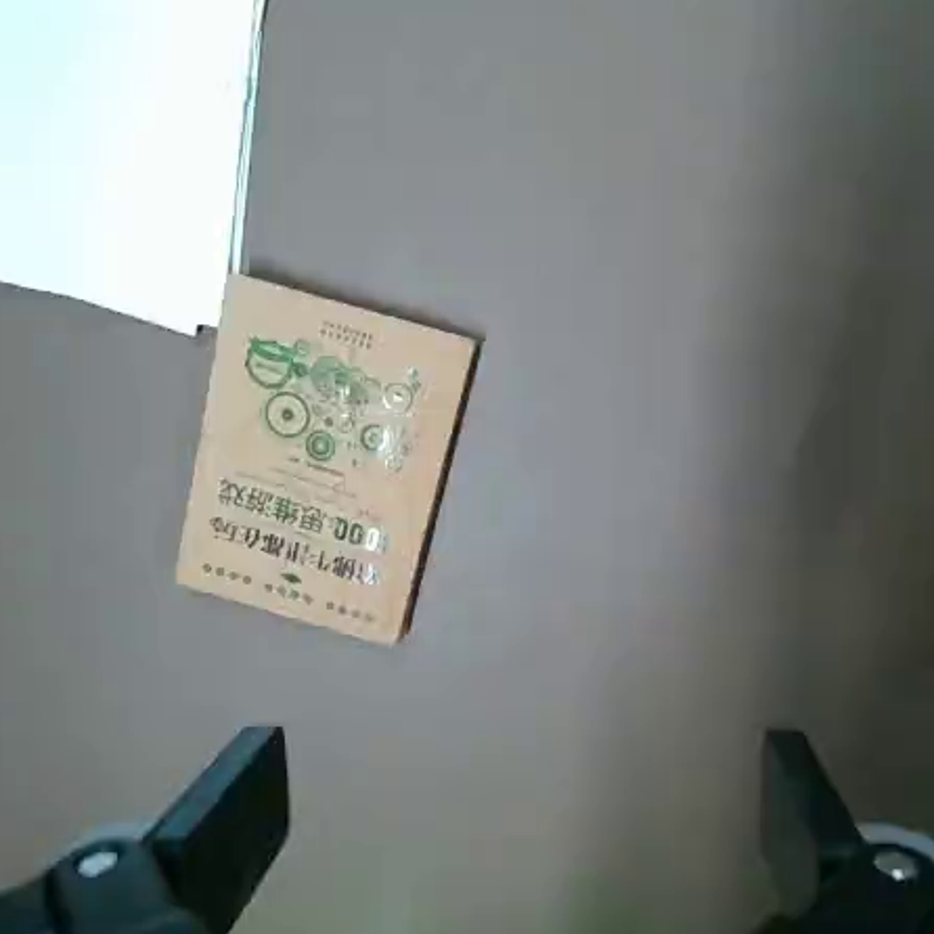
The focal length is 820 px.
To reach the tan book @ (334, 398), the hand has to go left.
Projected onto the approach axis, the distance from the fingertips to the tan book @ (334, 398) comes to 404 mm.
